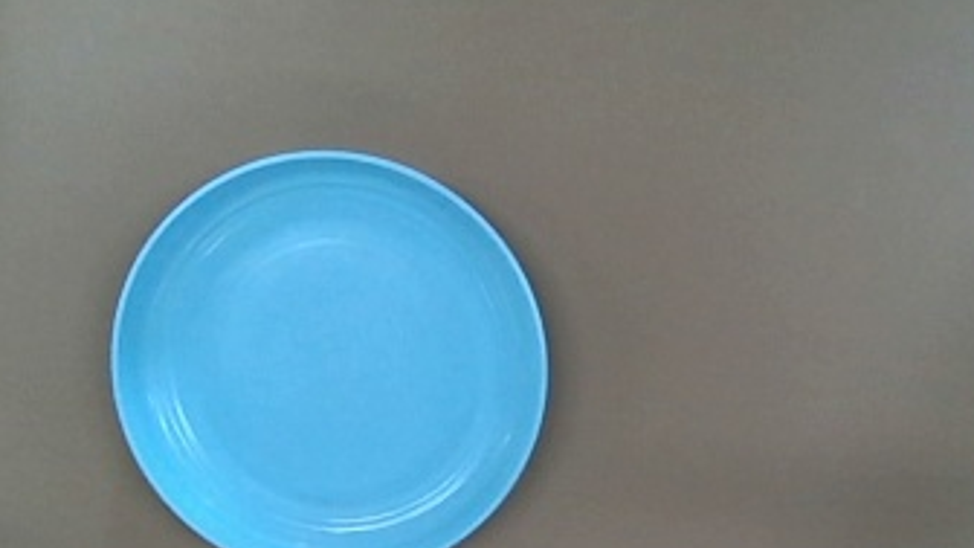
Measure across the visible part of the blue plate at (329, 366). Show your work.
Actual size ≈ 20.3 cm
Edges: (111, 365), (549, 365)
Size in the image = 549 - 111 = 438 px
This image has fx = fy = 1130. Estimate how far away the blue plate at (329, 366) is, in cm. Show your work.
Distance from the camera = focal length × actual size / size in the image = 1130 × 20.3 / 438 = 52.4 cm
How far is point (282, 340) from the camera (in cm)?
53.2
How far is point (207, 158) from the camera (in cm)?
51.8
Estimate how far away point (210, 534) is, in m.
0.536
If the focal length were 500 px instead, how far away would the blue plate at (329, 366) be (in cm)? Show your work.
Distance from the camera = focal length × actual size / size in the image = 500 × 20.3 / 438 = 23.2 cm
